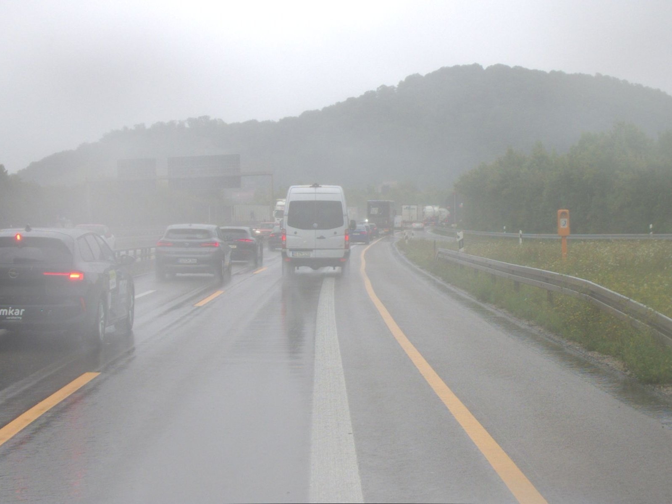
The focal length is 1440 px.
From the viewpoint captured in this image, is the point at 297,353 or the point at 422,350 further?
the point at 297,353

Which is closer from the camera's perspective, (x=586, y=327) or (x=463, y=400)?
(x=463, y=400)

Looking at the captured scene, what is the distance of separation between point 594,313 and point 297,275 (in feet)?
73.0

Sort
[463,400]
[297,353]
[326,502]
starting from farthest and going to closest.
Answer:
[297,353] > [463,400] > [326,502]

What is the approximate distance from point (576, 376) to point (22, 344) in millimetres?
6280

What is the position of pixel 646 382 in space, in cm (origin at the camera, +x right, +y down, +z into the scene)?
(308, 129, 1428)

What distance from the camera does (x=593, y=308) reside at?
65.9 ft

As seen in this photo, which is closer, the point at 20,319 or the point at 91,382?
the point at 91,382

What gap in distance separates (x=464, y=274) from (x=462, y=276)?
0.51 ft

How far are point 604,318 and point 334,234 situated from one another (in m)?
21.7

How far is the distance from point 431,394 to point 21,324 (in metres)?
5.41

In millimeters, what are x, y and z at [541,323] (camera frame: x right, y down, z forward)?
(3217, 1116, 22567)

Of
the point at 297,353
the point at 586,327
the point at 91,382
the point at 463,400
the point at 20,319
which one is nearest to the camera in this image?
the point at 463,400

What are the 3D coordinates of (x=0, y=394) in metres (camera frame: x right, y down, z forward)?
(-3.75, 1.58, 16.09)

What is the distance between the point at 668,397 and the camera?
46.0ft

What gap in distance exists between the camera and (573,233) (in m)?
46.0

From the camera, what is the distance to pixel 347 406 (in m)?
11.8

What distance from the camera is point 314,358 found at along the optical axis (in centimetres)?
4013

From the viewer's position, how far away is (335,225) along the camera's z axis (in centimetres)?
4022

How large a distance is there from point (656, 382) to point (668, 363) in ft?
2.28

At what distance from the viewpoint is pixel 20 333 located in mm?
16100

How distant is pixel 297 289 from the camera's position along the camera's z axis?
1586 inches

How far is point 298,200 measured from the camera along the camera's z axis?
132 ft
